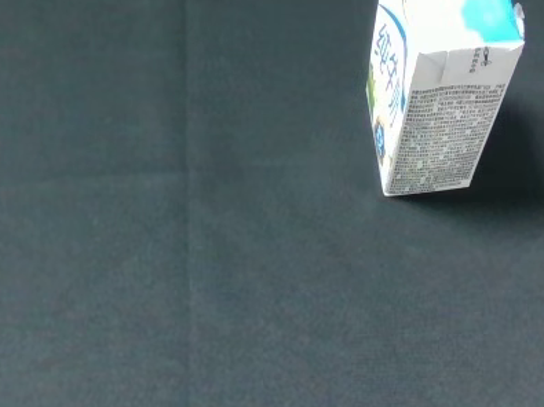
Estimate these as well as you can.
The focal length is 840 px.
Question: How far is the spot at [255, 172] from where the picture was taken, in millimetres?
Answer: 413 mm or so.

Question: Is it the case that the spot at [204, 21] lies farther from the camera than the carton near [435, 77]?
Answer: Yes

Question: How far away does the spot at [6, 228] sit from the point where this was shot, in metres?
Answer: The depth is 0.402 m.

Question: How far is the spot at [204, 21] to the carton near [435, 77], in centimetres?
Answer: Looks like 17.5 cm.

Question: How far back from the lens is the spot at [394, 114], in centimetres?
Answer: About 36.6 cm.

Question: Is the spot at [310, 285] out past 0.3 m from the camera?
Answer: Yes

